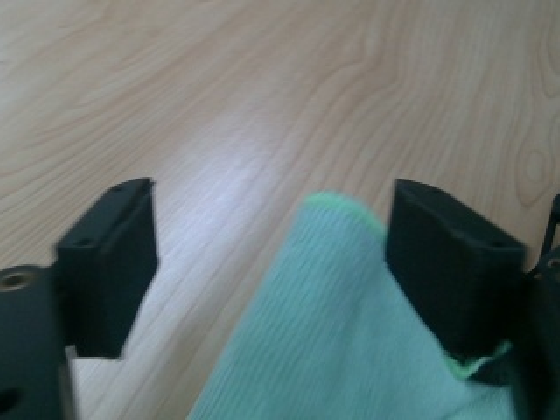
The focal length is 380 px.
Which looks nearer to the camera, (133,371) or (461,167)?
(133,371)

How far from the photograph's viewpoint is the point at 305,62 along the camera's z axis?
239 millimetres

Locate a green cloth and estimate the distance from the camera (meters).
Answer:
(342, 335), 0.149 meters

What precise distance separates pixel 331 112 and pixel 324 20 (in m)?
0.083

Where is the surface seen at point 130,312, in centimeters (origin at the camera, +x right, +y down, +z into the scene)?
(-3.4, 2.3, 8.4)

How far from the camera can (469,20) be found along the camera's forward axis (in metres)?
0.294

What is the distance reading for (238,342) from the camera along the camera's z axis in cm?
15.2

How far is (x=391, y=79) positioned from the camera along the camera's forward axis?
0.808ft

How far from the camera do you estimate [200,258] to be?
0.168 m

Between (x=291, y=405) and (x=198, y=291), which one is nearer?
(x=291, y=405)

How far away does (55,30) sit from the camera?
0.212m

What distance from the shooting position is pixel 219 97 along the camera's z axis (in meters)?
0.212

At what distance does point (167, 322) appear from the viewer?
0.152 meters

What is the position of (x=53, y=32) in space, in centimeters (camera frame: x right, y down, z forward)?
(-13.3, -10.4, 21.1)

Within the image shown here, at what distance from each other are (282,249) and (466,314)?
107mm

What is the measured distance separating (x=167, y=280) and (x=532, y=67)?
28.7cm

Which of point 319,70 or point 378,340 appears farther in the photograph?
point 319,70

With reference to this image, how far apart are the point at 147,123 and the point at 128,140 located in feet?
0.048
